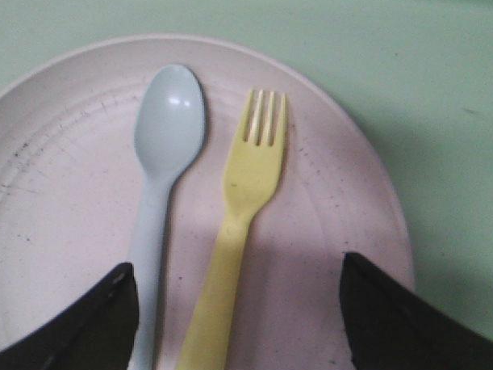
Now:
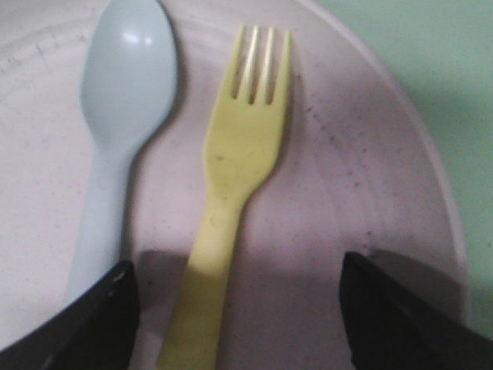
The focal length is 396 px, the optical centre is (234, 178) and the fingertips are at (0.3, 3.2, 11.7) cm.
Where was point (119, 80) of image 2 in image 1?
[162, 129]
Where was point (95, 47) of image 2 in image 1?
[145, 105]
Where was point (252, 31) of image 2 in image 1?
[258, 93]
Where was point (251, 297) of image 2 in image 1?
[256, 290]
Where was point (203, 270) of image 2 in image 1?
[220, 268]
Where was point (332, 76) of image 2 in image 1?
[316, 125]
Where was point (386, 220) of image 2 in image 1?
[358, 233]
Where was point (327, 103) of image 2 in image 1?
[313, 145]
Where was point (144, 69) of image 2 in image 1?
[180, 121]
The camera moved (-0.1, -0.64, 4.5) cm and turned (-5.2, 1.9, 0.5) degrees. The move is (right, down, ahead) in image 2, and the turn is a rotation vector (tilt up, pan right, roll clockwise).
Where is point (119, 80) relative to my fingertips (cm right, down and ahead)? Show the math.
Same point in image 1: (162, 129)
Lens distortion: small
With the camera's turn undone = (162, 129) rotated by (5.2, -1.9, -0.5) degrees = (147, 92)
Parallax in x = 147 − 119 = 28 px
Pixels from centre = 147 − 234 = -87 px
Depth = (focal length × move right − pixels from centre × move ahead) ÷ parallax = (396 × (-0.1) − (-87) × 4.5) ÷ 28 = (-39.6 − (-391.5)) ÷ 28 = 351.9 ÷ 28 = 12.6 cm
Right of the camera = (x − centre x) × depth ÷ focal length = (119 − 234) × 12.6 ÷ 396 = -3.7 cm
Down from the camera = (y − centre y) × depth ÷ focal length = (80 − 178) × 12.6 ÷ 396 = -3.1 cm
From the fingertips = (right, down, depth) − fingertips = (-3.7, -3.1, 12.6) − (0.3, 3.2, 11.7) = (-4.0, -6.3, 0.9) cm
Would the fingertips close on that exact spot? no
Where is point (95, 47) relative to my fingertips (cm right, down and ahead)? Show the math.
Same point in image 1: (145, 105)
Lens distortion: small
With the camera's turn undone = (145, 105) rotated by (5.2, -1.9, -0.5) degrees = (128, 67)
Parallax in x = 128 − 95 = 33 px
Pixels from centre = 128 − 234 = -106 px
Depth = (focal length × move right − pixels from centre × move ahead) ÷ parallax = (396 × (-0.1) − (-106) × 4.5) ÷ 33 = (-39.6 − (-477)) ÷ 33 = 437.4 ÷ 33 = 13.3 cm
Right of the camera = (x − centre x) × depth ÷ focal length = (95 − 234) × 13.3 ÷ 396 = -4.7 cm
Down from the camera = (y − centre y) × depth ÷ focal length = (47 − 178) × 13.3 ÷ 396 = -4.4 cm
From the fingertips = (right, down, depth) − fingertips = (-4.7, -4.4, 13.3) − (0.3, 3.2, 11.7) = (-5.0, -7.6, 1.6) cm
Would the fingertips close on that exact spot? no
